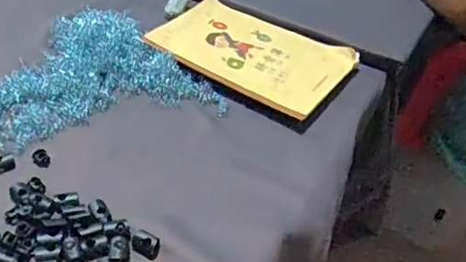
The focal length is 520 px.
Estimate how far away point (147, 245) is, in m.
0.390
